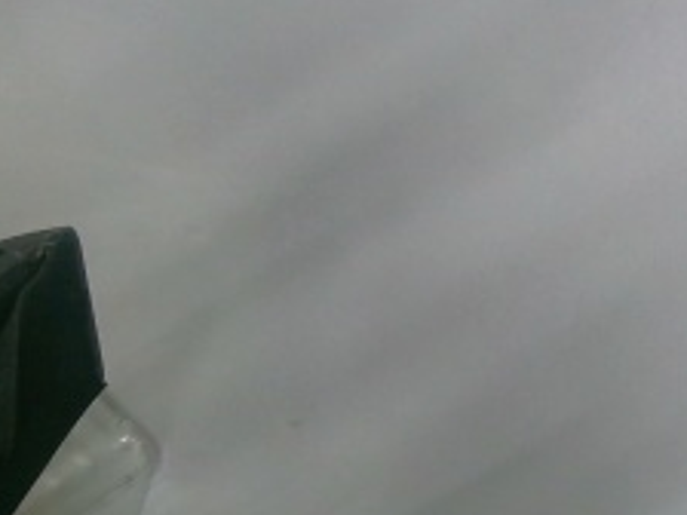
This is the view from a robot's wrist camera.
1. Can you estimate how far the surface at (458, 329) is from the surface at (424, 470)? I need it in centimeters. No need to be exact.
around 4 cm
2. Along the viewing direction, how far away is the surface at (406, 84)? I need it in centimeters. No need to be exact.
around 16 cm
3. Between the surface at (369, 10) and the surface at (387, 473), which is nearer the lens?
the surface at (369, 10)
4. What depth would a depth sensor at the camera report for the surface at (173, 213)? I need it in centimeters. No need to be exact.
around 16 cm
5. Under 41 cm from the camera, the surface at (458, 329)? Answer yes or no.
yes
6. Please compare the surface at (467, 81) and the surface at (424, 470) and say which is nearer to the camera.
the surface at (467, 81)
